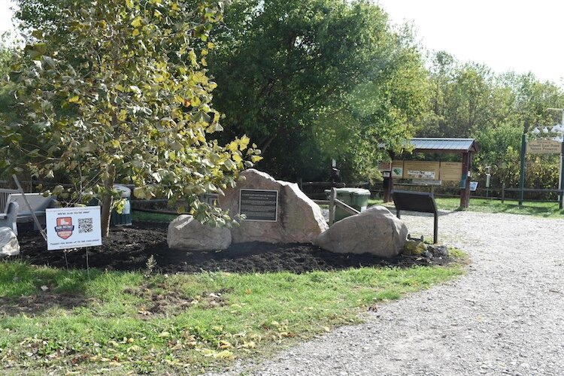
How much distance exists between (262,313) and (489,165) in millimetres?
28853

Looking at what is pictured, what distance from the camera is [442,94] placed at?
45.2 metres

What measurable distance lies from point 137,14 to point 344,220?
15.4 ft

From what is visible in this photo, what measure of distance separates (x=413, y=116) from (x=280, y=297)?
16.1 meters

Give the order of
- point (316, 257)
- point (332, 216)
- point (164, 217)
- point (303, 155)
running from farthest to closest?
point (303, 155), point (164, 217), point (332, 216), point (316, 257)

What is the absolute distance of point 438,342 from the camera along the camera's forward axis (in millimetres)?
5391

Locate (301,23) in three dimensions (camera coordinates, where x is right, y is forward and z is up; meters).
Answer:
(0.55, 16.47, 4.72)

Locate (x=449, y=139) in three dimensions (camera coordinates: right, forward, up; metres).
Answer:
(6.58, 22.53, 1.91)

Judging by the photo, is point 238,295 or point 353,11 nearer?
point 238,295

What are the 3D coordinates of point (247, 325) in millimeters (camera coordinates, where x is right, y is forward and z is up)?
(-346, 5676, -1359)

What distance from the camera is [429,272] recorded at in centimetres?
852

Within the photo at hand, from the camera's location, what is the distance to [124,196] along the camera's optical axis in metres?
11.5

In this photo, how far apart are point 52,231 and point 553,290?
6.61 meters

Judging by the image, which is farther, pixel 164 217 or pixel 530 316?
pixel 164 217

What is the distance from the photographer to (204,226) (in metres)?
9.33

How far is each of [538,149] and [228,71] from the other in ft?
44.2

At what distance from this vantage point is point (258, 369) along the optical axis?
4676 millimetres

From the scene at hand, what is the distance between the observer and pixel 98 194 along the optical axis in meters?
8.38

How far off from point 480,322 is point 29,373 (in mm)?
4363

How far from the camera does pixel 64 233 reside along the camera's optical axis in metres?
7.25

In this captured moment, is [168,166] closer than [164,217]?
Yes

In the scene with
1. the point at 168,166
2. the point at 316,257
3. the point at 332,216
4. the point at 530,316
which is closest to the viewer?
the point at 530,316

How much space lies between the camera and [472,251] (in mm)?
10977
